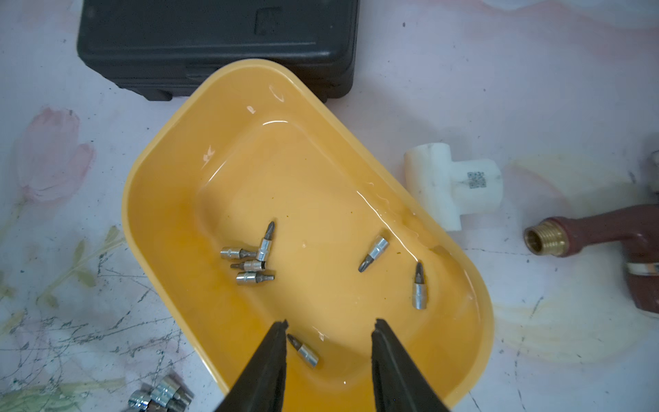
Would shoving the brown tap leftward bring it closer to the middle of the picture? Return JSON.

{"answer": "yes"}

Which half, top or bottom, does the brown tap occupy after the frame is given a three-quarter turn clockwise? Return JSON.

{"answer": "top"}

